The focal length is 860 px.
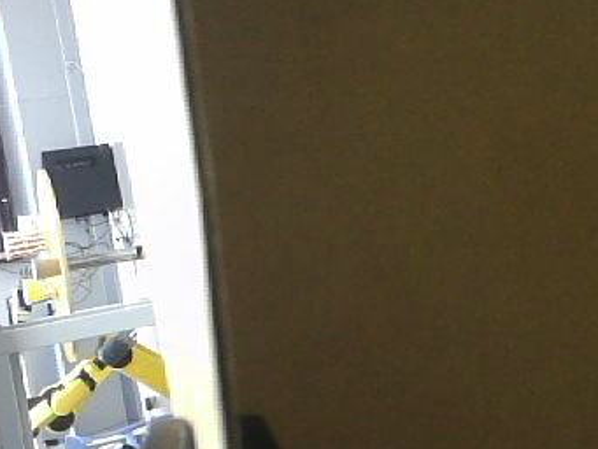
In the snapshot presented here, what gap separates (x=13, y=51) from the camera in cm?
535.8

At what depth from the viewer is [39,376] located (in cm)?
402.2

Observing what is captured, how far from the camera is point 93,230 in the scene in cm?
564.3

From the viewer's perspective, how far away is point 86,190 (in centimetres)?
561.1

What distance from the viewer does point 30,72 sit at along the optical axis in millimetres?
5399

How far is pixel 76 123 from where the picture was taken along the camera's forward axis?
5.50 meters

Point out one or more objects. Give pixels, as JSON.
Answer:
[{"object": "board", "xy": [472, 230]}]
